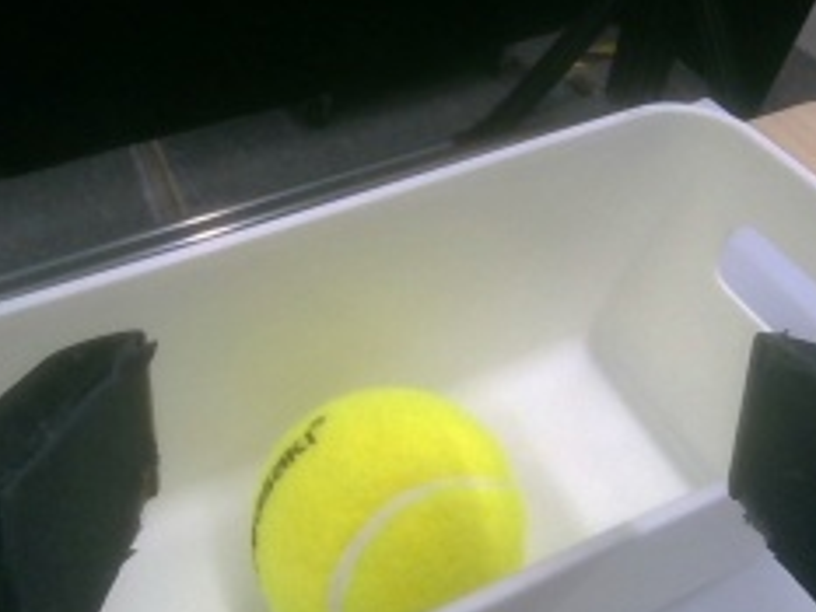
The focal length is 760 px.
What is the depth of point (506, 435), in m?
0.243
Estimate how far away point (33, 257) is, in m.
1.206
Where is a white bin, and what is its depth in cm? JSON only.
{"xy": [555, 278], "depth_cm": 22.7}
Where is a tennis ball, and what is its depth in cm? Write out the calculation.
Position in the image: (390, 519)
Endpoints: (257, 565), (500, 448)
Span in pixels = √((500 − 257)² + (565 − 448)²) = 270 px
Real span ≈ 6.1 cm
Distance from the camera = focal length × real span ÷ span in pixels = 760 × 6.1 ÷ 270 = 17.2 cm
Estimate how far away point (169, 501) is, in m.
0.219
